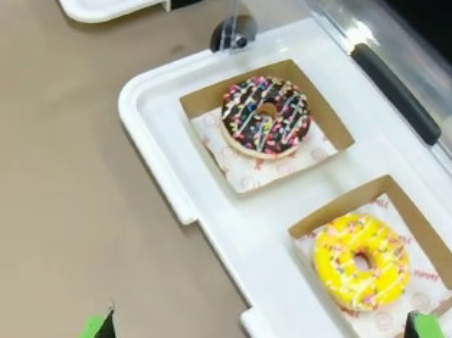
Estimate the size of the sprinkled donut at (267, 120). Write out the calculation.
Physical size ≈ 9.0 cm
Edges: (222, 117), (310, 117)
Size in the image = 310 - 222 = 88 px
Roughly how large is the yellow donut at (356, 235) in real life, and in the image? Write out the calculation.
Physical size ≈ 9.0 cm
Edges: (340, 217), (384, 304)
Size in the image = √((384 - 340)² + (304 - 217)²) = 97 px
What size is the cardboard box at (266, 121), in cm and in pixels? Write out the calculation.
Physical size ≈ 13.8 cm
Edges: (208, 151), (321, 95)
Size in the image = √((321 - 208)² + (151 - 95)²) = 126 px
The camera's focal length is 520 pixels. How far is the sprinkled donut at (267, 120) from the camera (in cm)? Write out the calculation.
Depth = focal length × physical size / size in the image = 520 × 9.0 / 88 = 53.2 cm
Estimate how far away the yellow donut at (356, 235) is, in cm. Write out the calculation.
Depth = focal length × physical size / size in the image = 520 × 9.0 / 97 = 48.2 cm
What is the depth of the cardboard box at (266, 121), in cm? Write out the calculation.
Depth = focal length × physical size / size in the image = 520 × 13.8 / 126 = 57.0 cm
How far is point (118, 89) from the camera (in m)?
0.568
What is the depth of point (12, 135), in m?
0.524
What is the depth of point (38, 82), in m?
0.563
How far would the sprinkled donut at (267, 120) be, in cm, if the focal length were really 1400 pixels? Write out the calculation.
Depth = focal length × physical size / size in the image = 1400 × 9.0 / 88 = 143.2 cm
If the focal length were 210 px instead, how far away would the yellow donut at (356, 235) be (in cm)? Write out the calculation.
Depth = focal length × physical size / size in the image = 210 × 9.0 / 97 = 19.5 cm
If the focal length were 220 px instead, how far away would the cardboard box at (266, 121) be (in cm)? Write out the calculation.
Depth = focal length × physical size / size in the image = 220 × 13.8 / 126 = 24.1 cm
